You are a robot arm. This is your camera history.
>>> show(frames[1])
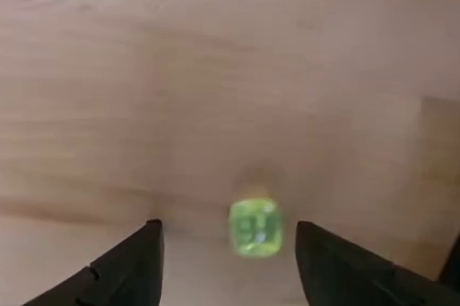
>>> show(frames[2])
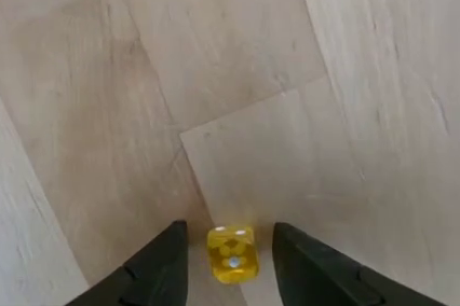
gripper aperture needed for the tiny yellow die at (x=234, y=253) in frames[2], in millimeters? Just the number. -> 14
